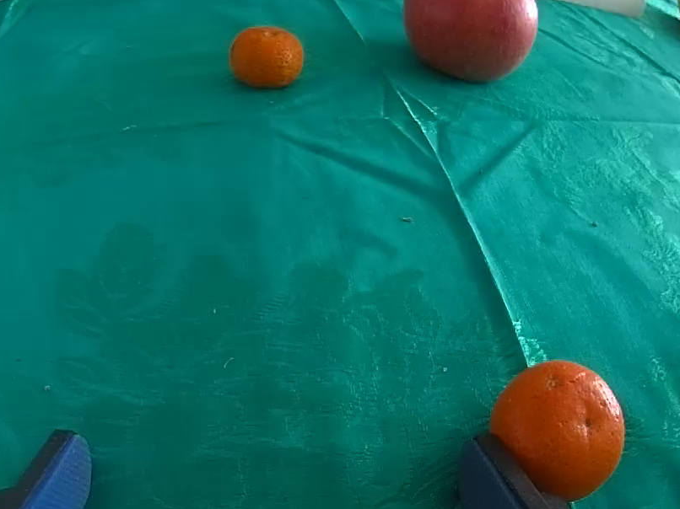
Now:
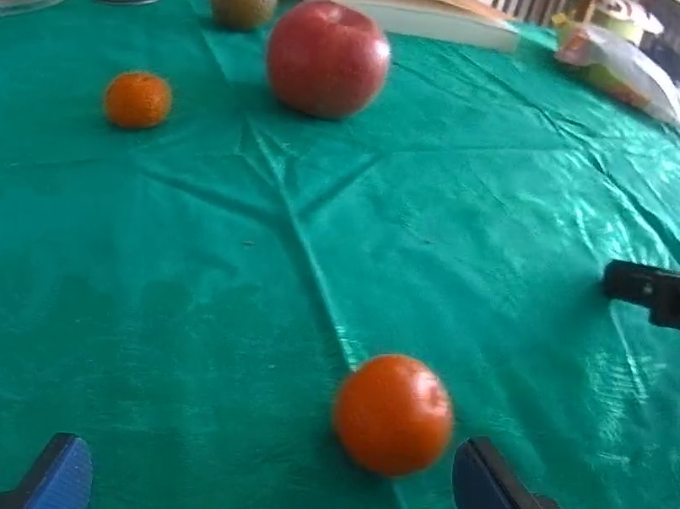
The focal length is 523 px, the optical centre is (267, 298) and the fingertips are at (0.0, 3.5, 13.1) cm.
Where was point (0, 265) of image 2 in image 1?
[117, 243]
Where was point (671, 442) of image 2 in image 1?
out of view
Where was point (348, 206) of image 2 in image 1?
[509, 180]
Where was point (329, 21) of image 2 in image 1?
out of view
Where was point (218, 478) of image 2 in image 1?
[384, 506]
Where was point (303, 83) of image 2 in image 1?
[451, 41]
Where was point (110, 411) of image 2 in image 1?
[258, 422]
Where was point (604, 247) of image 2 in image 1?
out of view
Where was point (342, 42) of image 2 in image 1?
out of view
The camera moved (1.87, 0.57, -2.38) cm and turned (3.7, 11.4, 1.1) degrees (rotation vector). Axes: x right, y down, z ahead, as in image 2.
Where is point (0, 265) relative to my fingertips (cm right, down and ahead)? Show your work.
Same point in image 1: (117, 243)
Lens distortion: too large to triangulate
Depth by eye: about 17.1 cm
Right of the camera: about -9.7 cm
Down from the camera: about -1.2 cm
Offset = (right, down, depth) - fingertips = (-9.7, -1.2, 17.1) - (0.0, 3.5, 13.1) = (-9.7, -4.7, 4.0) cm
Between the fingers? no
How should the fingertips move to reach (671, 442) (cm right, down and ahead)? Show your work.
Same point in image 1: out of view, so can't triangulate
Depth by eye: about 15.4 cm
Right of the camera: about 15.9 cm
Down from the camera: about 5.6 cm
Offset = (right, down, depth) - fingertips = (15.9, 5.6, 15.4) - (0.0, 3.5, 13.1) = (15.9, 2.1, 2.3) cm
Between the fingers? no
